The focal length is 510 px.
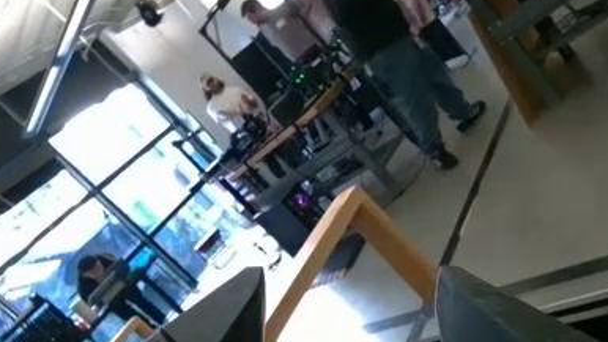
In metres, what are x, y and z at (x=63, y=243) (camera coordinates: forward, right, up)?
(4.014, -1.870, -0.567)

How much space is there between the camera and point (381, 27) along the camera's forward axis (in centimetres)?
285.0

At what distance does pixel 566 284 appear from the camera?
1.558m

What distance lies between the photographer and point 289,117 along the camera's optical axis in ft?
10.837

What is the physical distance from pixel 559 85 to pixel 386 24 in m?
1.006

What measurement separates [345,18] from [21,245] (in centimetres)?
294.0

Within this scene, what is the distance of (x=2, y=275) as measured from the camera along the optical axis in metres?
3.762

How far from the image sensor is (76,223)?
4.102 m

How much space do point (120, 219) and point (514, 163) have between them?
3.089 meters

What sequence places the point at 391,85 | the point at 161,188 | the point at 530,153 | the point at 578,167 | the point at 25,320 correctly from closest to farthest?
the point at 578,167 < the point at 530,153 < the point at 391,85 < the point at 25,320 < the point at 161,188

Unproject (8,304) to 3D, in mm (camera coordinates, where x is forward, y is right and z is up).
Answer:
(3716, -2152, -977)

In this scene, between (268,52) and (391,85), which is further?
(268,52)

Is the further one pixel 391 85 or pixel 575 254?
pixel 391 85

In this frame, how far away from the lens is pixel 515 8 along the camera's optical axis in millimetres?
2479

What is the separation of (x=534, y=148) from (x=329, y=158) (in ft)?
4.231

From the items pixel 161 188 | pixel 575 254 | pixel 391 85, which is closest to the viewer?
pixel 575 254

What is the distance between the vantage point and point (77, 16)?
3.386 metres

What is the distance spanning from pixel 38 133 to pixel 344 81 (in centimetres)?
262.2

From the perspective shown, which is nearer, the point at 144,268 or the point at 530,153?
the point at 530,153

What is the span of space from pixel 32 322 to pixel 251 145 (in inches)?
76.55

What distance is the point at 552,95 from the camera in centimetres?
266.4

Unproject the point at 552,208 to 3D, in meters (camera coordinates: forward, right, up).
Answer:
(1.950, 0.954, -0.145)

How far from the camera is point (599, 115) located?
2251 mm
